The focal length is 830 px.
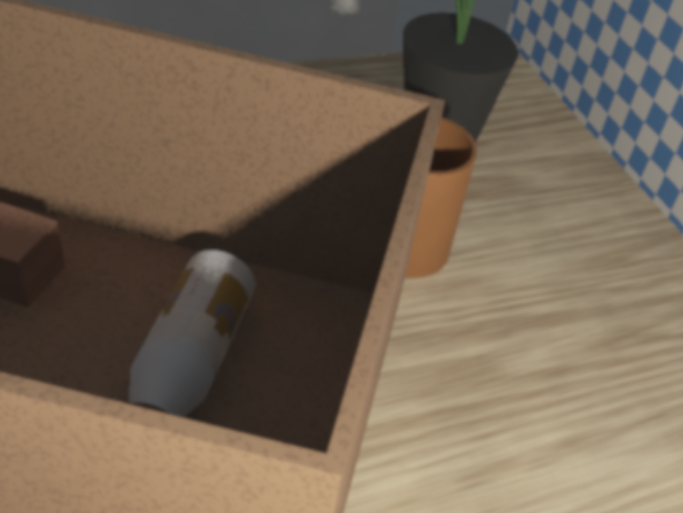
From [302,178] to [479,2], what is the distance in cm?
210.8

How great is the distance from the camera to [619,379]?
0.57m

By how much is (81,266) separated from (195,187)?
0.324ft

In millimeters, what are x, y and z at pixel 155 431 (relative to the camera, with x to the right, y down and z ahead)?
(-68, 64, 310)

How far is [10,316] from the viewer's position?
55.3 cm

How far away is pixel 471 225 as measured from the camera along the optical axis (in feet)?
2.20

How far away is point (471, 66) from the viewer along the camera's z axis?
673mm

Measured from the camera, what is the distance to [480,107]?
2.299 feet

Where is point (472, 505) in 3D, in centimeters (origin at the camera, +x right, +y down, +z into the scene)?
(7.8, 14.8, 48.8)

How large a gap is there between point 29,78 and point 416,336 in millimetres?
304

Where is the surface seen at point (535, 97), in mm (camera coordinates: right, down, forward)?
(195, -160, 821)

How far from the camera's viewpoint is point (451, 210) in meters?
0.58

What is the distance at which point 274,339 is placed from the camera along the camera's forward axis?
561 millimetres

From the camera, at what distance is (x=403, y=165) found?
517 mm

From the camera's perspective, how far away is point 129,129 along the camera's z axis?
552mm
